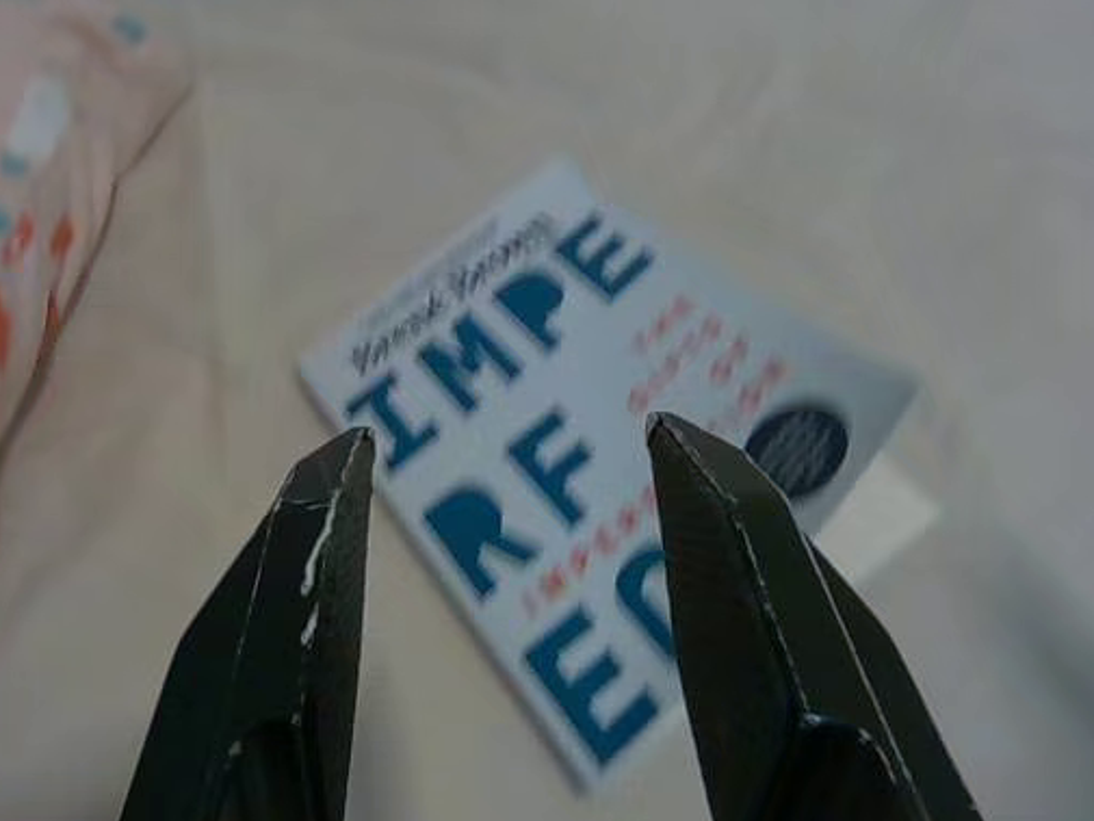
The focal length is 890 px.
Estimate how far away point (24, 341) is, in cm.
33.6
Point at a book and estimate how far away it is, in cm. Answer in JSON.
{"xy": [505, 373], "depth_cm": 31.8}
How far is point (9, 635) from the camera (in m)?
0.295
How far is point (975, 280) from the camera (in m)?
0.345
